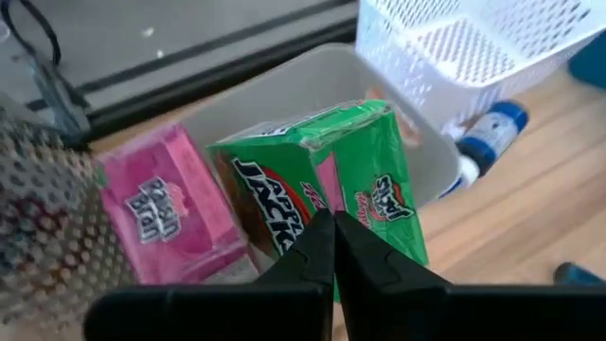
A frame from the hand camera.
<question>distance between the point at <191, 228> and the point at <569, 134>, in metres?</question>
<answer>0.361 m</answer>
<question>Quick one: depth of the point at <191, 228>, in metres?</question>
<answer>0.133 m</answer>
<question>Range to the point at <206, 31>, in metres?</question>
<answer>1.517 m</answer>
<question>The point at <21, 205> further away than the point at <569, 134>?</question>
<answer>no</answer>
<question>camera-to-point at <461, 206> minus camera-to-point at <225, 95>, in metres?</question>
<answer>0.055 m</answer>
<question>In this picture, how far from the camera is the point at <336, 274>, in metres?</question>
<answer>0.092 m</answer>
